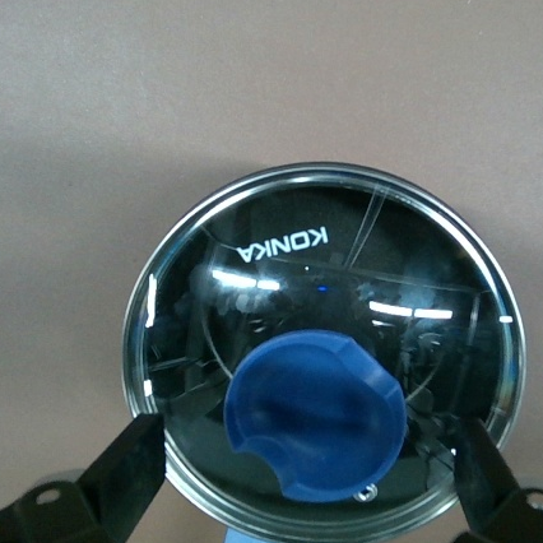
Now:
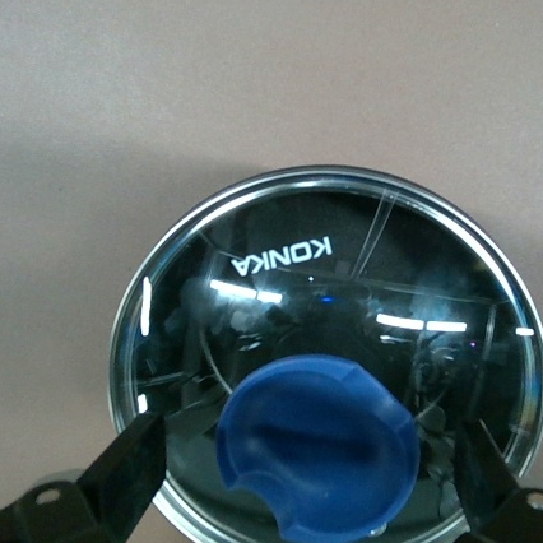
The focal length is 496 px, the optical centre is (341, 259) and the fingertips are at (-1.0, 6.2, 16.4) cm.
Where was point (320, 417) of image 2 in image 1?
[319, 386]
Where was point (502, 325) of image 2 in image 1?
[485, 313]
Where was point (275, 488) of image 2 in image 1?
[278, 452]
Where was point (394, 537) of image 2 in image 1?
[386, 506]
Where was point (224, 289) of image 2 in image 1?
[227, 278]
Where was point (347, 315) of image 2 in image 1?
[341, 301]
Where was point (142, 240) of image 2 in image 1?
[147, 233]
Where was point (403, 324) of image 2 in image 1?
[393, 311]
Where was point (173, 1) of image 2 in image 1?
[177, 8]
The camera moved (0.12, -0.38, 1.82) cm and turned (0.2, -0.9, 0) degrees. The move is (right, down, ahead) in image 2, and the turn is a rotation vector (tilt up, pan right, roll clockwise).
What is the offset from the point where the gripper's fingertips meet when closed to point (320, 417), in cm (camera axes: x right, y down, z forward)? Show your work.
In image 1: (319, 386)
Lens distortion: small
With the camera's turn undone = (319, 386) rotated by (-0.2, 0.9, 0) degrees = (327, 388)
Shift in y = 388 - 417 = -29 px
Pixels from centre = 388 - 259 = 129 px
Depth = (focal length · move down - pixels from centre · move ahead) / shift = (496 · (-0.38) - 129 · 1.82) / (-29) = (-188.48 - 234.78) / (-29) = -423.26 / (-29) = 14.6 cm
Right of the camera = (x - centre x) · depth / focal length = (320 - 341) · 14.6 / 496 = -0.6 cm
Down from the camera = (y - centre y) · depth / focal length = (417 - 259) · 14.6 / 496 = 4.7 cm
Offset = (right, down, depth) - fingertips = (-0.6, 4.7, 14.6) - (-1.0, 6.2, 16.4) = (0.4, -1.5, -1.8) cm
Would the fingertips close on that exact spot? maybe
